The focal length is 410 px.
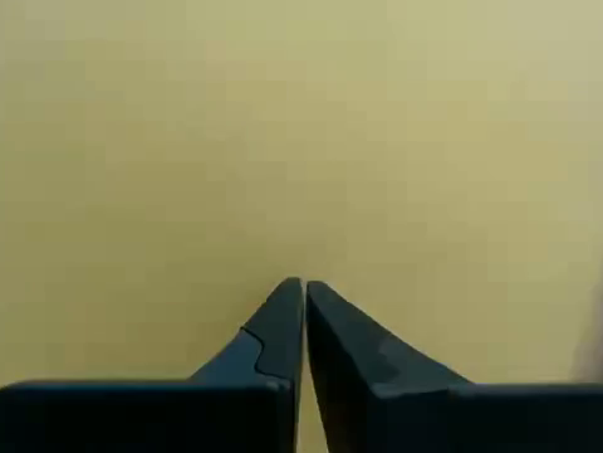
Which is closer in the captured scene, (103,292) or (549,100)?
(103,292)

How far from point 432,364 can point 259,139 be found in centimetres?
7.7

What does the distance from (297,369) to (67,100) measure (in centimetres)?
9.5

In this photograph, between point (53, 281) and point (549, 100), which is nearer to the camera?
point (53, 281)

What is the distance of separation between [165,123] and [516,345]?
0.127 metres

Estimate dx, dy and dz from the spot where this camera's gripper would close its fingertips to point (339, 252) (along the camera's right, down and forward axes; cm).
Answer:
(1.0, -1.1, 1.2)

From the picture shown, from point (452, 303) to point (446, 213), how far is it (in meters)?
0.028

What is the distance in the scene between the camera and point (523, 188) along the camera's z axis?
13.5cm

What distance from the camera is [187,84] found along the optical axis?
0.370ft

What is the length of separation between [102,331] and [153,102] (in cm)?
6.5

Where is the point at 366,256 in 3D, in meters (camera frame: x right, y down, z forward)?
(0.019, 0.009, 0.123)

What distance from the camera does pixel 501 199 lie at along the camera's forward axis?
13.3 cm

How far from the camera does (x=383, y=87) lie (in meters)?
0.125

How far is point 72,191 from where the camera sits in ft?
0.347

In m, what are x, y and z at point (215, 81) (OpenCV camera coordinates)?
(-0.025, -0.042, 0.115)

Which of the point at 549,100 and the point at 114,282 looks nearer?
the point at 114,282

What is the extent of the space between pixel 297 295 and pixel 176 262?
3.9 cm

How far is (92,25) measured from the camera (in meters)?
0.108

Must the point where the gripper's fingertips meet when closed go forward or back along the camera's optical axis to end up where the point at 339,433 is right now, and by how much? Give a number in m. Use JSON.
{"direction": "back", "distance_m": 0.036}

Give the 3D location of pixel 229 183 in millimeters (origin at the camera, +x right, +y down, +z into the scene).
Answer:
(-21, -12, 115)

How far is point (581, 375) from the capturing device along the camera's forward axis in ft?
0.446

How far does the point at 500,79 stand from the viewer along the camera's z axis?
5.25 inches

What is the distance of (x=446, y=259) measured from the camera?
0.129 meters

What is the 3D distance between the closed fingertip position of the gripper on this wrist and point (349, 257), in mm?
20

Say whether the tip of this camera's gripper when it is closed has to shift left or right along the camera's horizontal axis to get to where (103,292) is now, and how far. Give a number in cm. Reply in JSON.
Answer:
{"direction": "left", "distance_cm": 5.6}
